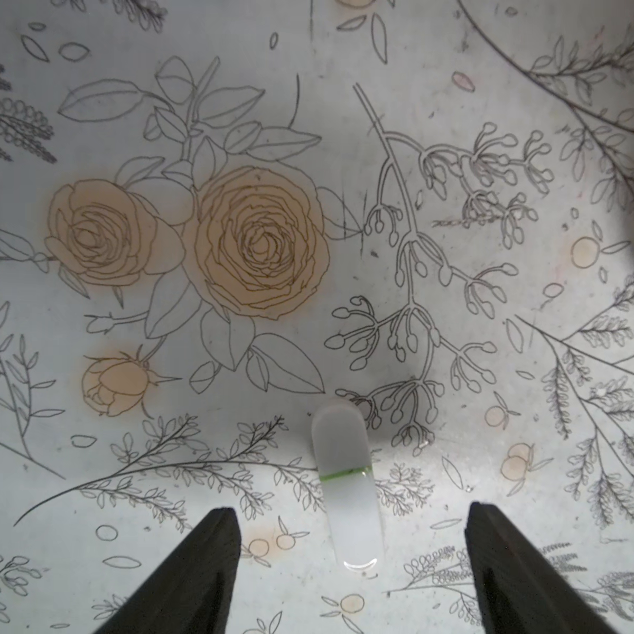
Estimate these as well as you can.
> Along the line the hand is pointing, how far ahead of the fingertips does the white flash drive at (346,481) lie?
Depth-wise, along the approach, the white flash drive at (346,481) lies in front of the fingers by 1.5 centimeters.
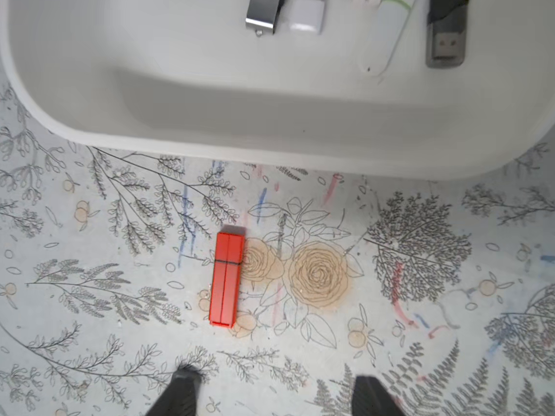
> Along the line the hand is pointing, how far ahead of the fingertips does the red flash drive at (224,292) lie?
Depth-wise, along the approach, the red flash drive at (224,292) lies in front of the fingers by 9.8 centimeters.
